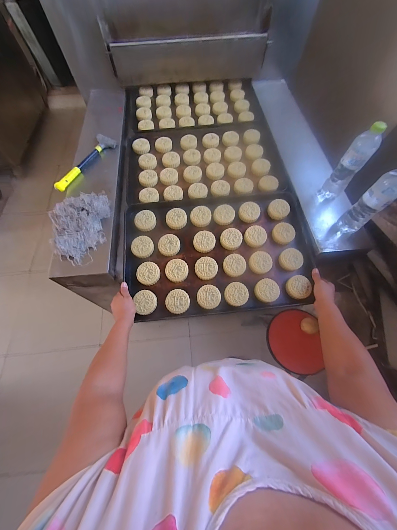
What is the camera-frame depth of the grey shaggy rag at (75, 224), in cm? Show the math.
Opposite edges: (79, 193), (79, 265)
Physical size parallel to the image plane ≈ 22.3 cm
Size in the image = 265 - 193 = 72 px
Focal length ≈ 200 px
Distance = focal length × physical size / size in the image = 200 × 22.3 / 72 = 61.9 cm
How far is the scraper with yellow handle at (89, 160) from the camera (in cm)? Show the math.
Opposite edges: (53, 187), (111, 138)
Physical size parallel to the image plane ≈ 28.5 cm
Size in the image = √((111 - 53)² + (187 - 138)²) = 76 px
Distance = focal length × physical size / size in the image = 200 × 28.5 / 76 = 75.0 cm
